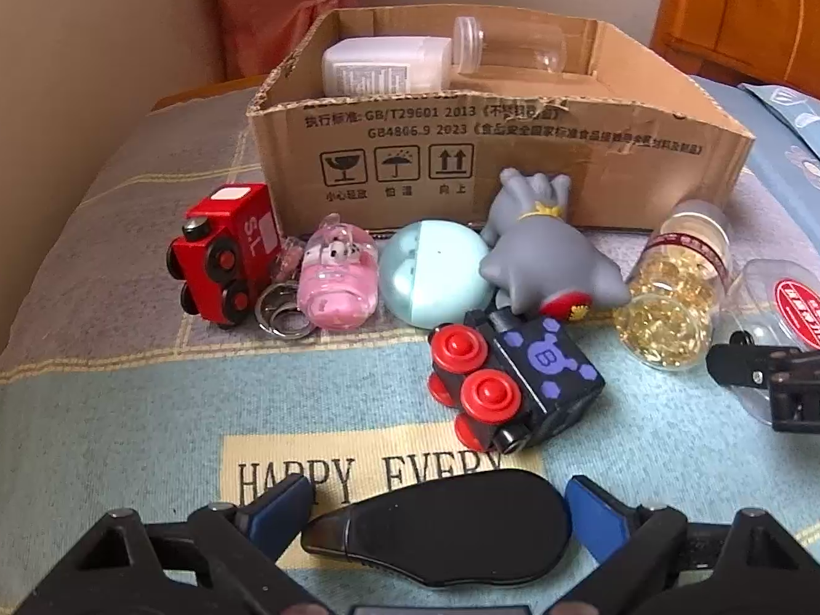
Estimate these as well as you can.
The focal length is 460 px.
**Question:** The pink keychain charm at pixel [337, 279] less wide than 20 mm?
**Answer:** No

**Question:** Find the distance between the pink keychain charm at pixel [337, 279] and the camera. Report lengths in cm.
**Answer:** 18 cm

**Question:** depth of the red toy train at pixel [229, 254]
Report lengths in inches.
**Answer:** 6 in

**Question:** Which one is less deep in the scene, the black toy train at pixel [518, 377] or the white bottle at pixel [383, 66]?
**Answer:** The black toy train

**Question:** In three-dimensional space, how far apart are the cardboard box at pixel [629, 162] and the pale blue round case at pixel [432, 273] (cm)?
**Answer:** 11 cm

